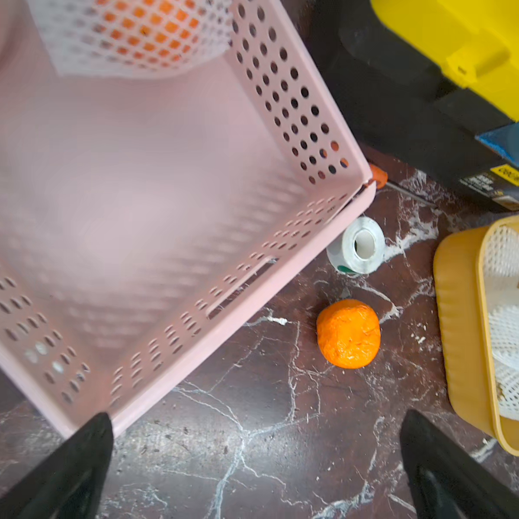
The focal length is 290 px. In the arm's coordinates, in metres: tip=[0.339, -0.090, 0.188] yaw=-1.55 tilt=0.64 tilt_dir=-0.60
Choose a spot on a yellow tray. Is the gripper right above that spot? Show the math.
Yellow tray: at (456, 322)
Going straight down, the gripper lands at: (198, 353)
Offset right in the picture ≈ 0.304 m
Offset up in the picture ≈ -0.010 m, ignoring height (the point only appears above the landing spot because of the viewpoint)
Picture right, in the arm's axes = (cos(yaw), sin(yaw)) = (cos(-1.55), sin(-1.55)) = (0.021, -1.000)
Picture up, in the arm's axes = (-sin(yaw), cos(yaw)) = (1.000, 0.021)
Move = offset right × picture right + offset up × picture up = 0.304 × (0.021, -1.000) + (-0.010) × (1.000, 0.021) = (-0.004, -0.304) m
New position = tip + move = (0.339, -0.090) + (-0.004, -0.304) = (0.335, -0.394) m
Distance to move = √((-0.004)² + (-0.304)²) = 0.304 m
Lined up (within 0.02 m)? 0.304 ≥ 0.02, so no
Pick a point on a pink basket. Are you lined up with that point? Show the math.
Pink basket: at (291, 108)
Going straight down, the gripper lands at: (198, 353)
Offset right in the picture ≈ 0.085 m
Offset up in the picture ≈ 0.172 m
Picture right, in the arm's axes = (cos(yaw), sin(yaw)) = (cos(-1.55), sin(-1.55)) = (0.021, -1.000)
Picture up, in the arm's axes = (-sin(yaw), cos(yaw)) = (1.000, 0.021)
Move = offset right × picture right + offset up × picture up = 0.085 × (0.021, -1.000) + 0.172 × (1.000, 0.021) = (0.174, -0.081) m
New position = tip + move = (0.339, -0.090) + (0.174, -0.081) = (0.513, -0.171) m
Distance to move = √(0.174² + (-0.081)²) = 0.192 m
Lined up (within 0.02 m)? 0.192 ≥ 0.02, so no
